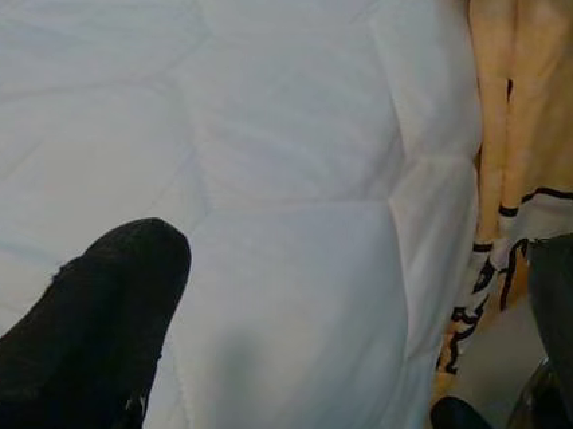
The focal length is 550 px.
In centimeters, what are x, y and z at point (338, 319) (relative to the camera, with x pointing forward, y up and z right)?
(24.9, -4.8, 2.4)

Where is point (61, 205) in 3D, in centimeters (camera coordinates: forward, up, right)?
(25.5, 0.4, -10.3)

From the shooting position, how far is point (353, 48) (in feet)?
1.022

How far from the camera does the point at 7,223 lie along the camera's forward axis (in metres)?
0.250

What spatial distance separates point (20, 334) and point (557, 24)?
13.72 inches

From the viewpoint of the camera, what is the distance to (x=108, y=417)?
0.072 m

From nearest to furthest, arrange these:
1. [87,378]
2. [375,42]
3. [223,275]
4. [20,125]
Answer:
[87,378] < [223,275] < [20,125] < [375,42]

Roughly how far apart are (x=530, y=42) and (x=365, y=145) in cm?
13.1

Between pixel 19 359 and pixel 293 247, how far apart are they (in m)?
0.194

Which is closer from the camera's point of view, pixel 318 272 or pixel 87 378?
pixel 87 378

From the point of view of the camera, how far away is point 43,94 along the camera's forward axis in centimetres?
28.7

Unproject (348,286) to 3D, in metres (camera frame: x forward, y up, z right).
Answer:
(0.256, -0.033, 0.029)

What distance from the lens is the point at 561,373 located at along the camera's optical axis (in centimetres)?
8.5

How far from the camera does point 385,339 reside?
0.264 metres

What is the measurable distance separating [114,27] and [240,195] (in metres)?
0.131

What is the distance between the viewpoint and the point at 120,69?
0.295 meters

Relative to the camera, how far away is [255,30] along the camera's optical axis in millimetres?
311

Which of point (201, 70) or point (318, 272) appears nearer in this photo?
point (318, 272)

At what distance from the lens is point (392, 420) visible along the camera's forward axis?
10.44 inches

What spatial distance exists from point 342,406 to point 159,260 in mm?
173

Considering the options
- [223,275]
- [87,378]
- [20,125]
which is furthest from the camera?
[20,125]

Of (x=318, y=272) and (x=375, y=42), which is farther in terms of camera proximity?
(x=375, y=42)
